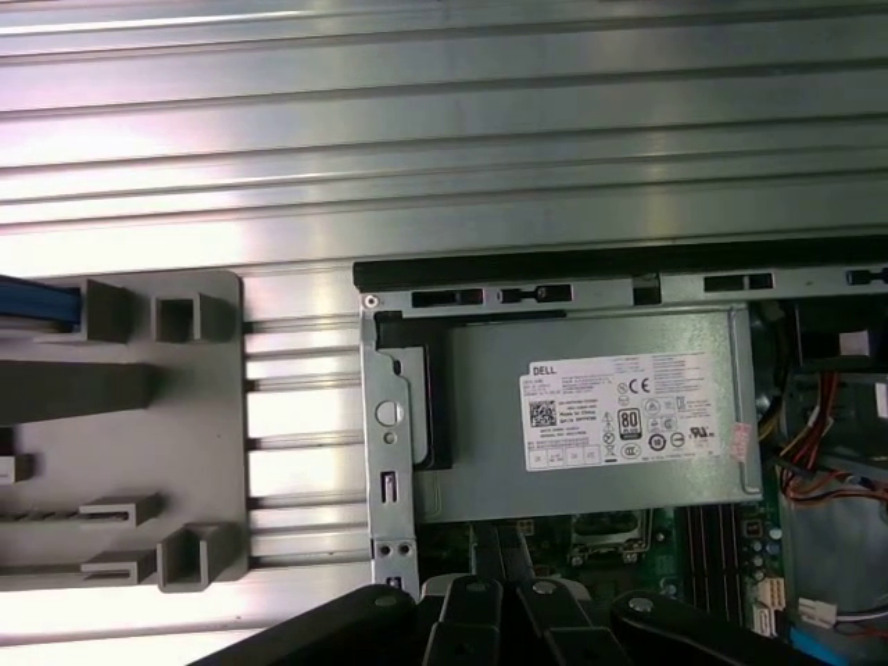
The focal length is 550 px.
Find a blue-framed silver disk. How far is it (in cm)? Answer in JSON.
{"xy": [28, 303], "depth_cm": 29.2}
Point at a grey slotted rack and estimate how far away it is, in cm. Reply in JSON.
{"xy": [215, 416], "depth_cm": 36.8}
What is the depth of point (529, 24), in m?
0.384
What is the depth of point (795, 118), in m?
0.382
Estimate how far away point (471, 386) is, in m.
0.216
